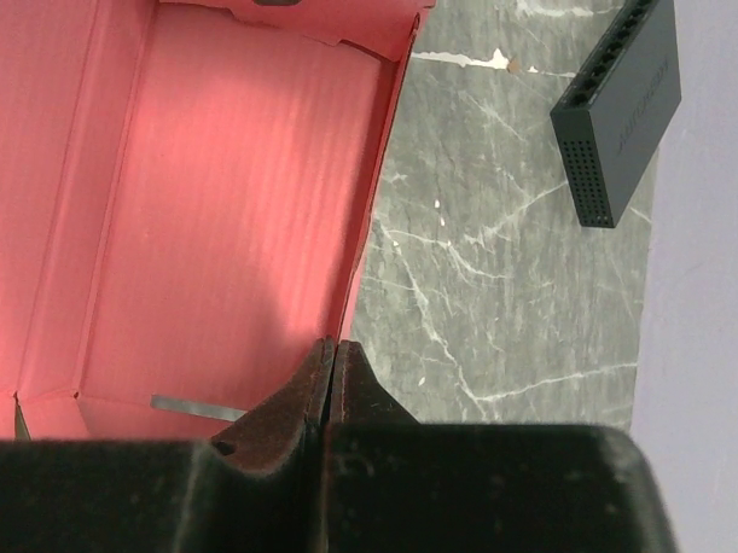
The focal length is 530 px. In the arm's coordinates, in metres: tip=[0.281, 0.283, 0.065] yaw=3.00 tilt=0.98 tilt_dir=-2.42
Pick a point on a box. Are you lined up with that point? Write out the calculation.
Box: pixel (110, 153)
Going straight down, the gripper lands at: (231, 317)
Gap right in the picture: about -0.039 m
Gap up in the picture: about 0.056 m
Picture right, in the arm's axes = (cos(yaw), sin(yaw)) = (cos(3.00), sin(3.00)) = (-0.990, 0.141)
Picture up, in the arm's axes = (-sin(yaw), cos(yaw)) = (-0.141, -0.990)
Move = gap right * picture right + gap up * picture up = -0.039 * (-0.990, 0.141) + 0.056 * (-0.141, -0.990) = (0.031, -0.061) m
New position = tip + move = (0.281, 0.283) + (0.031, -0.061) = (0.312, 0.222) m
Length of the move = sqrt(0.031^2 + (-0.061)^2) = 0.068 m
Lined up (within 0.02 m)? 0.068 >= 0.02, so no
